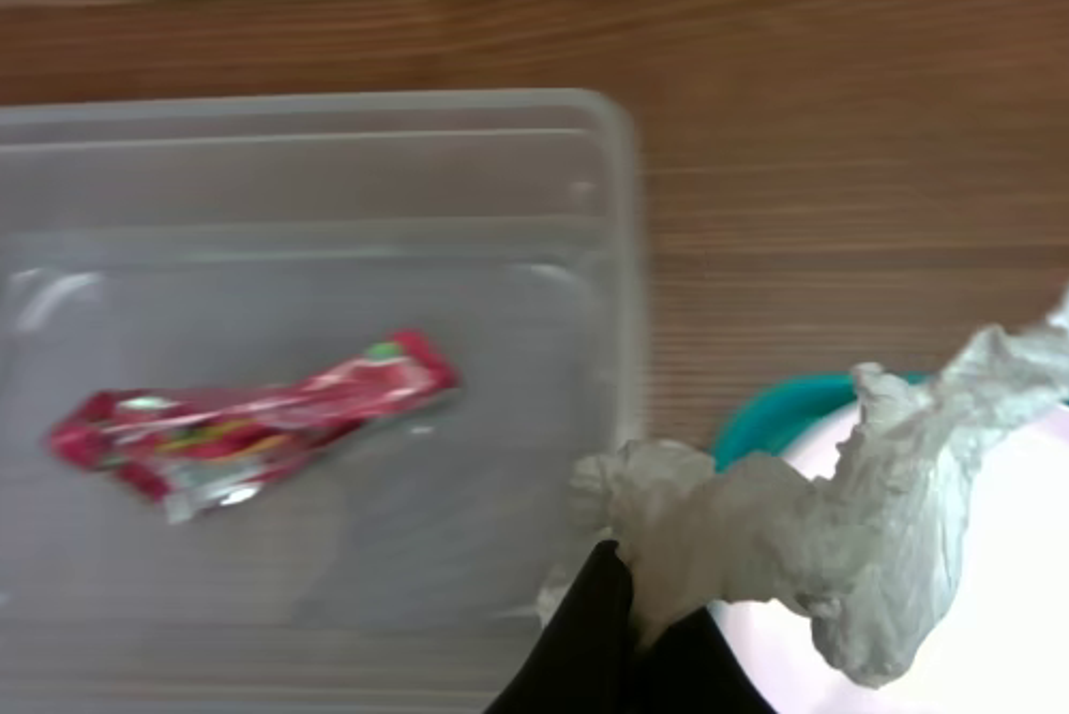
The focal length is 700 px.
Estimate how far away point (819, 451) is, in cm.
26.8
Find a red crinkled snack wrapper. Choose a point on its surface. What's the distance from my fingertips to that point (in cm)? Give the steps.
Where the fingertips would meet: pixel (629, 576), depth: about 9.5 cm
Red crinkled snack wrapper: pixel (198, 447), depth: about 26.4 cm
Forward = object depth - fingertip depth = 26.4 - 9.5 = 16.9 cm
Right of the fingertips: about -16.7 cm
Down from the fingertips: about 1.1 cm
Total distance = sqrt(forward^2 + right^2 + down^2) = sqrt(16.9^2 + (-16.7)^2 + 1.1^2) = 23.8 cm
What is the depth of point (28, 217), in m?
0.309
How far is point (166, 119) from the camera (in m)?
0.242
